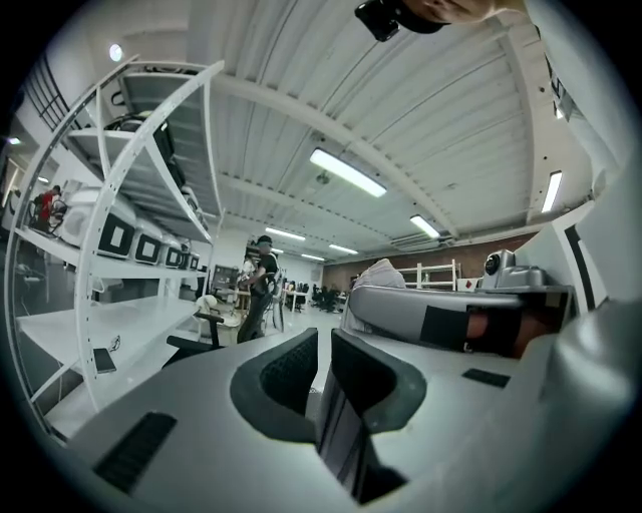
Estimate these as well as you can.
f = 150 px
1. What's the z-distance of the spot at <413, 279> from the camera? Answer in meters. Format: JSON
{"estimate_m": 4.41}
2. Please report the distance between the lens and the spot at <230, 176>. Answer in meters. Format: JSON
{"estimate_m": 2.55}
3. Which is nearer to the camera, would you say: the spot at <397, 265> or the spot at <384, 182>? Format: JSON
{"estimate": "spot at <384, 182>"}
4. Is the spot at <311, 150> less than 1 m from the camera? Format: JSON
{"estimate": false}
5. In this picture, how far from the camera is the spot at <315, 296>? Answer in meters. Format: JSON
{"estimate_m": 5.14}
